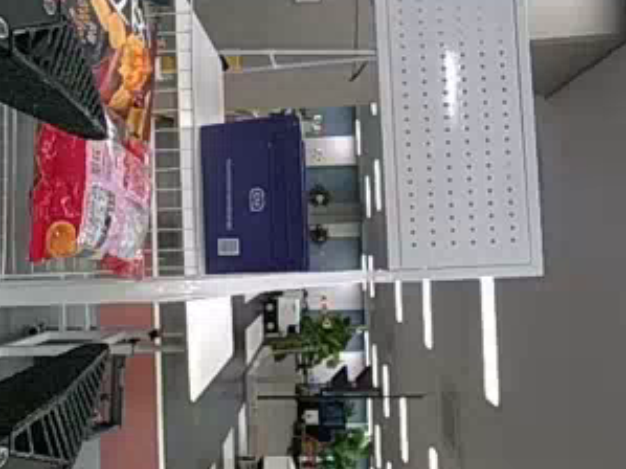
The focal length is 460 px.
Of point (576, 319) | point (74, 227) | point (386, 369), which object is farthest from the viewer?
point (386, 369)

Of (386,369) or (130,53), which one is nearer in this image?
(130,53)

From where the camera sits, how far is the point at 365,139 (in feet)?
21.287

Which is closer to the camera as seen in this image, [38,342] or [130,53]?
[130,53]

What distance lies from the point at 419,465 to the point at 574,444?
4.119 metres

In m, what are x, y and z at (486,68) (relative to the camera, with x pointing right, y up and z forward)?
(0.219, 0.211, 0.591)

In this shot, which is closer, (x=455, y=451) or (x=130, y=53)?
(x=130, y=53)

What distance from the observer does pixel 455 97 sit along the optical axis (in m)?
0.588

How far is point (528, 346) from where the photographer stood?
11.376 ft

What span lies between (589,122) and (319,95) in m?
1.507

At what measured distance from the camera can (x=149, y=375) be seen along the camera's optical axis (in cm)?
243.0

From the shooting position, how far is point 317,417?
8.344 m

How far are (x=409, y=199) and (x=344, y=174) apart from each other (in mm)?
6232

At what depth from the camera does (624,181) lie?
2.327 metres

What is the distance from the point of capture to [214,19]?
90.94 inches

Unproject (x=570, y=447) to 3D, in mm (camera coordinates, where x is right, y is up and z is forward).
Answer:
(1620, -1344, 2947)

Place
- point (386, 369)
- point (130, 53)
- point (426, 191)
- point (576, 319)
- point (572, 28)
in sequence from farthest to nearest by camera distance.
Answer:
point (386, 369), point (576, 319), point (572, 28), point (426, 191), point (130, 53)

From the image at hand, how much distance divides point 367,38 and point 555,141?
4.848 ft

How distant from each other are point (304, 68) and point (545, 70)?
135.2 cm

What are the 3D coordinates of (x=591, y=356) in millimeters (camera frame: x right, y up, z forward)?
(1583, -701, 2678)

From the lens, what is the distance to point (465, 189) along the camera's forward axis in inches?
22.66

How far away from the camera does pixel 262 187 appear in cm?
142.7

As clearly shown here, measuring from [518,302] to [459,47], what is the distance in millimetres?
3384
